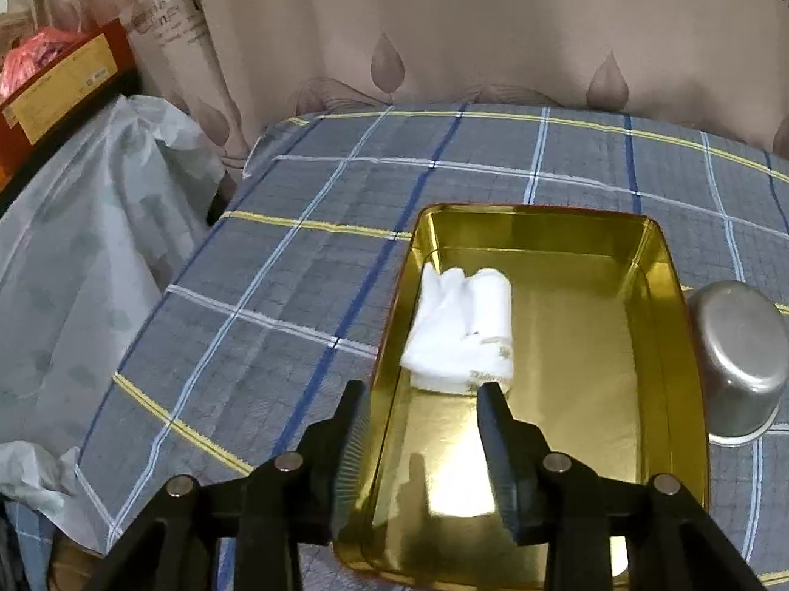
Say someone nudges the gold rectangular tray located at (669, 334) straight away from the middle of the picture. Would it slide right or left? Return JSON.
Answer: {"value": "right"}
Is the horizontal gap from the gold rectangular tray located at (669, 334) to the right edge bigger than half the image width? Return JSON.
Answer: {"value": "no"}
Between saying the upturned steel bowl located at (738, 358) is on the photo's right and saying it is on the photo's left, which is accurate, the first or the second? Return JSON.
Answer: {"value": "the first"}
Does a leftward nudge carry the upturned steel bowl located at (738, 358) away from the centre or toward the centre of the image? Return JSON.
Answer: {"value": "toward the centre"}
